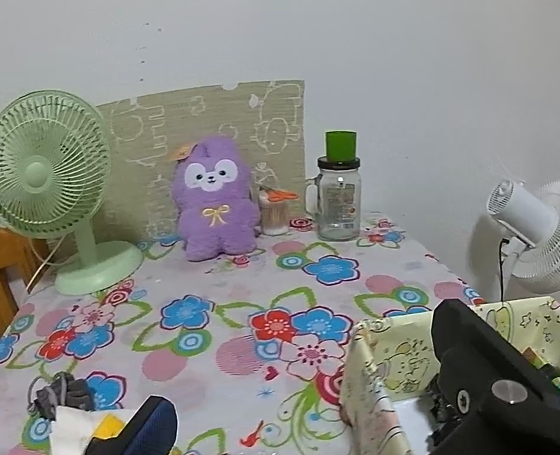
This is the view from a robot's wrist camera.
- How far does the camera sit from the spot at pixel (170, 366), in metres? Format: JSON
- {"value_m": 0.360}
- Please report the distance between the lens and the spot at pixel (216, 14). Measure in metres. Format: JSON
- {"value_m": 0.594}
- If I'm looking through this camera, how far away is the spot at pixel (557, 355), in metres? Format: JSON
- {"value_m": 0.231}
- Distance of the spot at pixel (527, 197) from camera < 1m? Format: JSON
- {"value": true}
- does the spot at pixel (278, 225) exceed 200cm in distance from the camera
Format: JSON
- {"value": false}
